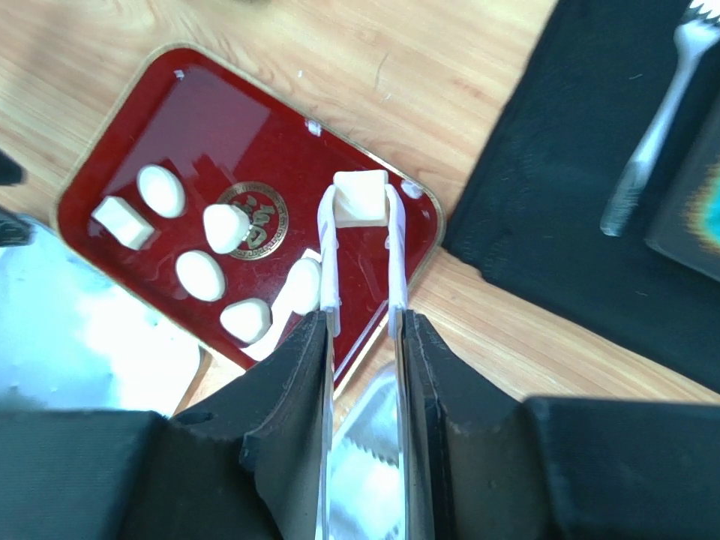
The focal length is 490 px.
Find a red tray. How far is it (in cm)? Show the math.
Position in the image: (196, 122)
Endpoints: (184, 328), (309, 121)
Span in the image = √((309 - 184)² + (328 - 121)²) = 242 px
Real span ≈ 16.6 cm
Depth = focal length · real span / span in the image = 490 · 16.6 / 242 = 33.6 cm
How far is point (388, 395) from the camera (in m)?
0.307
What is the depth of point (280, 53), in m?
0.349
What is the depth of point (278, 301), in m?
0.332
